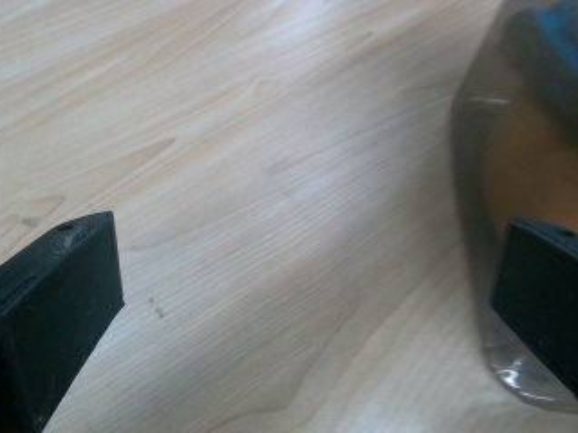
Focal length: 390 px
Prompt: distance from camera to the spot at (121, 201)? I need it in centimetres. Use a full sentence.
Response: Seen from the camera, the spot at (121, 201) lies at a depth of 21.8 centimetres.

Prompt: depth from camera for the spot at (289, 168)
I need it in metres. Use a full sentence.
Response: The spot at (289, 168) lies at roughly 0.240 metres from the camera.

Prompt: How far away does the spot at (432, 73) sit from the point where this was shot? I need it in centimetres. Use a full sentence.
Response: The z-distance from the camera to the spot at (432, 73) is 29.1 centimetres.

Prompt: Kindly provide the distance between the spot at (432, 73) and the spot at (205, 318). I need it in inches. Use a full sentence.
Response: The spot at (205, 318) lies at a distance from the spot at (432, 73) of about 9.2 inches.

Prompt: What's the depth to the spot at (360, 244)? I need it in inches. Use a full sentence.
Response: From the lens, the spot at (360, 244) is about 8.7 inches away.

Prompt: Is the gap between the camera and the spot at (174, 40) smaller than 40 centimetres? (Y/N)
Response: Y

